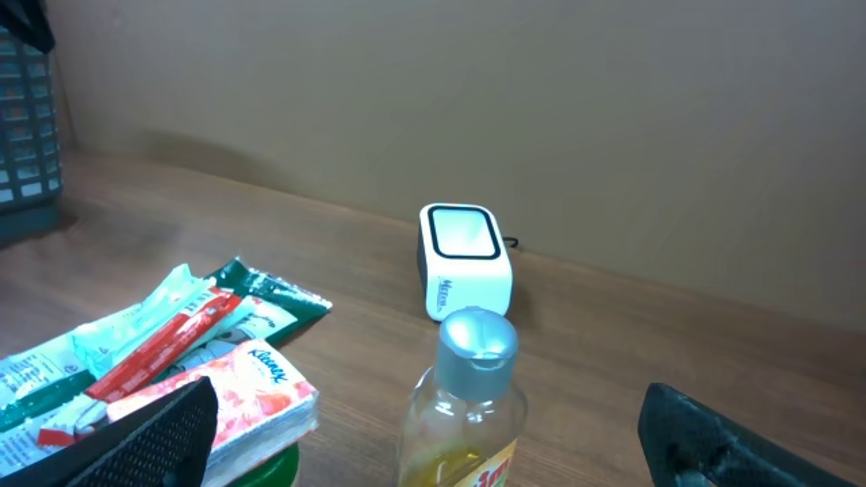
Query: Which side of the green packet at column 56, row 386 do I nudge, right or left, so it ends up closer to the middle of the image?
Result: left
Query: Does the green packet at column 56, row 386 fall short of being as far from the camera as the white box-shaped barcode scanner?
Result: yes
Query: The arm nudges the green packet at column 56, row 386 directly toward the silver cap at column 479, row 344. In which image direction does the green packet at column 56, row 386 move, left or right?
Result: right
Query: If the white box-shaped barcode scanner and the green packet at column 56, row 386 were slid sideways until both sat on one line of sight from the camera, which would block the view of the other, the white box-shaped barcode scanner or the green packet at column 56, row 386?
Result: the green packet
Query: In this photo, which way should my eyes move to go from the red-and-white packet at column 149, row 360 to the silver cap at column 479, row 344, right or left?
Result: right
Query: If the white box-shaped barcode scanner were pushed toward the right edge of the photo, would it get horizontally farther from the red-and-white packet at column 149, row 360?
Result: yes
